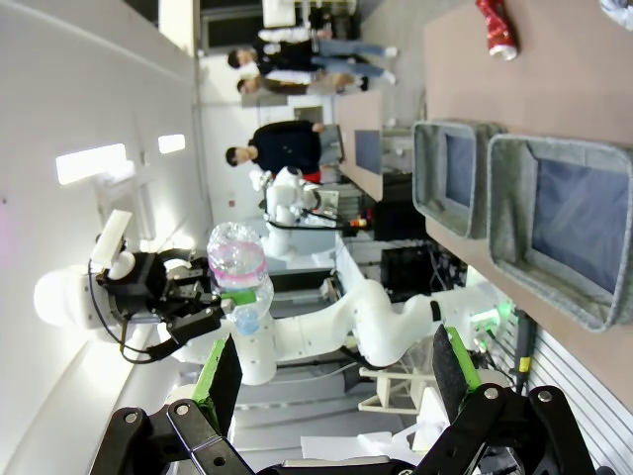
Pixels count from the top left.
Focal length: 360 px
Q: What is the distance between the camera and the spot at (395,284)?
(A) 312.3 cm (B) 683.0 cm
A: (A)
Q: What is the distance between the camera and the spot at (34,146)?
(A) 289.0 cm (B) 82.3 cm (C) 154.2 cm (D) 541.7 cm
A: (C)
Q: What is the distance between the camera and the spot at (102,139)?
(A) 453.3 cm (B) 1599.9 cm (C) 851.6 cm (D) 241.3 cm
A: (D)
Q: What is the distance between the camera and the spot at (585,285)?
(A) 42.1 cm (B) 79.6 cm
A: (A)
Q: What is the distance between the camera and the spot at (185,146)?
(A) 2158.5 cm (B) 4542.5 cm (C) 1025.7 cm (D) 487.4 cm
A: (D)
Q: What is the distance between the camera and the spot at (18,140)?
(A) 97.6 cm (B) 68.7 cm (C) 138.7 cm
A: (C)
